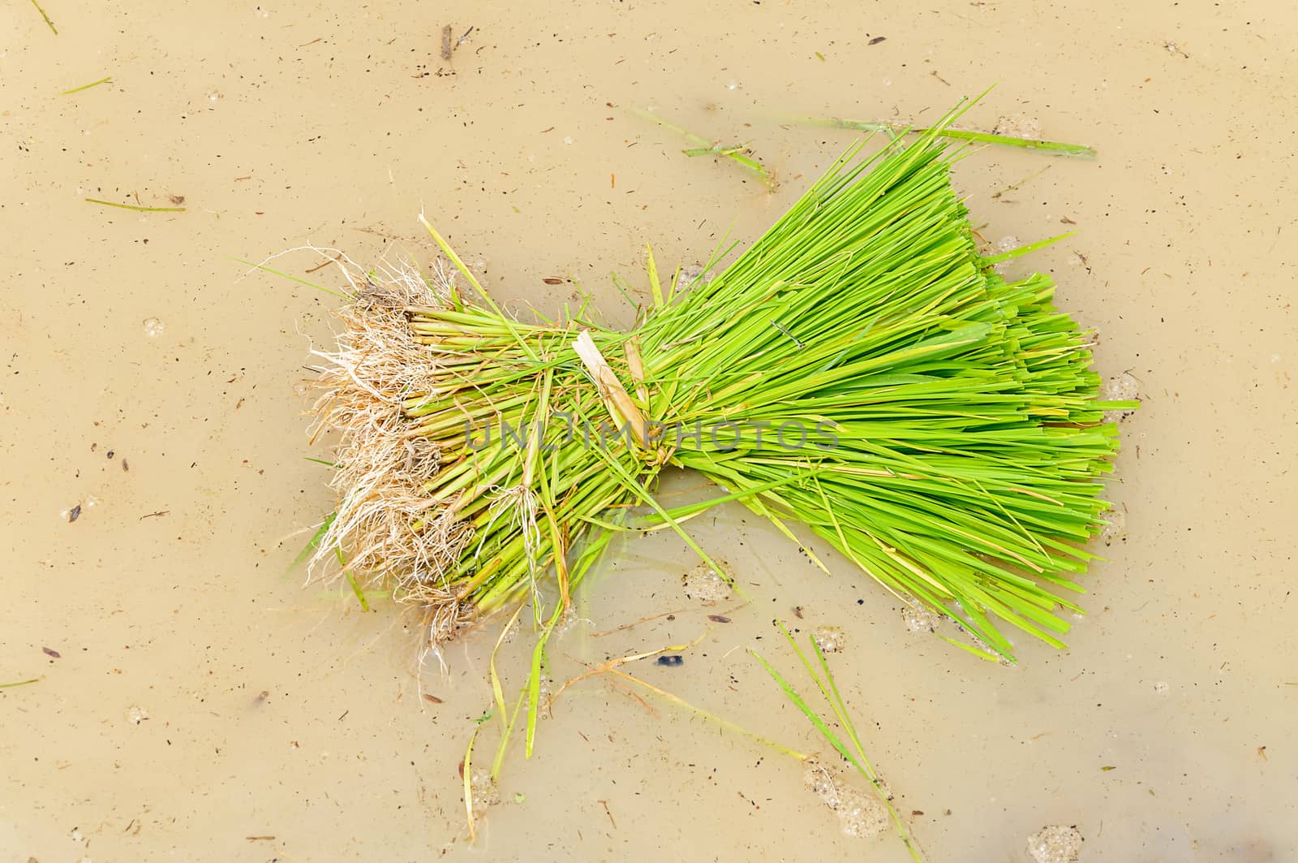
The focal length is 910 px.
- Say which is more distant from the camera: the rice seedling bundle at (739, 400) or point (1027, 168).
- Point (1027, 168) lies farther out.
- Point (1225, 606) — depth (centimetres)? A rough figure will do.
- Point (1225, 606) sits about 44 cm away.
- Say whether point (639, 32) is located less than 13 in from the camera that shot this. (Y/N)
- N
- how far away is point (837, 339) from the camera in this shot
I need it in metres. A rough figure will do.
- 0.38 m.
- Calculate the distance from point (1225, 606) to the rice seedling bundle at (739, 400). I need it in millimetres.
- It's about 259 mm.
